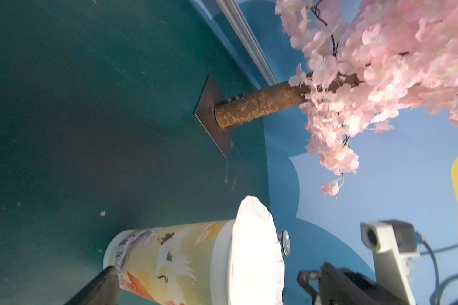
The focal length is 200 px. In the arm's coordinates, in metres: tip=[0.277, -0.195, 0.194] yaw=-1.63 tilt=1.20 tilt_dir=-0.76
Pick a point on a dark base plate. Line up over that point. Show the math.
Dark base plate: at (211, 96)
Where the gripper would land: (45, 240)
Gap right in the image ≈ 0.254 m
Gap up in the image ≈ 0.265 m
Image right, in the arm's axes = (cos(yaw), sin(yaw)) = (cos(-1.63), sin(-1.63)) = (-0.059, -0.998)
Image up, in the arm's axes = (-sin(yaw), cos(yaw)) = (0.998, -0.059)
Move = gap right * image right + gap up * image up = 0.254 * (-0.059, -0.998) + 0.265 * (0.998, -0.059) = (0.249, -0.269) m
Target = tip + move = (0.277, -0.195) + (0.249, -0.269) = (0.526, -0.464) m
Distance to move = sqrt(0.249^2 + (-0.269)^2) = 0.367 m
Already lined up (within 0.02 m)? 0.367 >= 0.02, so no
